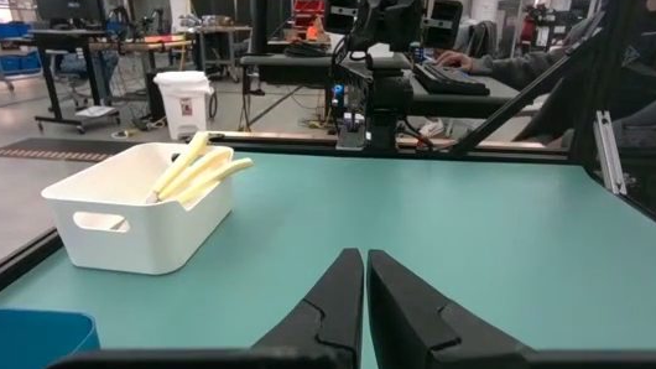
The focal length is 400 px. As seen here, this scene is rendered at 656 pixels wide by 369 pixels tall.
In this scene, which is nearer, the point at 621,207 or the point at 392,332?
the point at 392,332

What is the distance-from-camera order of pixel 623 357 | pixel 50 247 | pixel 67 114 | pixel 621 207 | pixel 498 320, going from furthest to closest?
pixel 67 114
pixel 621 207
pixel 50 247
pixel 498 320
pixel 623 357

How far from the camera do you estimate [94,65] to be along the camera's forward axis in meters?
4.262

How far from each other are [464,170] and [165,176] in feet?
1.591

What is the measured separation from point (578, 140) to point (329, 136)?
463 mm

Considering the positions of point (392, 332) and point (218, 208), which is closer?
point (392, 332)

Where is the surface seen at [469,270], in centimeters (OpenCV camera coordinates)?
(14.9, 9.1, 41.8)

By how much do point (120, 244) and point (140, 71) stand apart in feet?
16.993

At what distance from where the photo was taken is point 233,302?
368mm

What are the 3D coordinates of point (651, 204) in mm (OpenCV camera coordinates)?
(596, 38, 731)

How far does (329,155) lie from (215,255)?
37.5 cm

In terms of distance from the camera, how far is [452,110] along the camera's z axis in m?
1.095

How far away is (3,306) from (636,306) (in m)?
0.583

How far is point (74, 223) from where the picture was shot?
0.387 metres

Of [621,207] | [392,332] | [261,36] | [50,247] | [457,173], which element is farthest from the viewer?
[261,36]

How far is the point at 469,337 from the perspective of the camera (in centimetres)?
6.0

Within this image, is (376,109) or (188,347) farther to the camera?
(376,109)

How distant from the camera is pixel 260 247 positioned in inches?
18.10

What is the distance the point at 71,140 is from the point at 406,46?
414.4 cm

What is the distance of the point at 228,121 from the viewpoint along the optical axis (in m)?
4.276

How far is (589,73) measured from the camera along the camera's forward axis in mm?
682

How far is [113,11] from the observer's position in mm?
4228

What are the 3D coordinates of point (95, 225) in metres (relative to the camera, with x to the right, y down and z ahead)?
(-0.232, 0.042, 0.396)
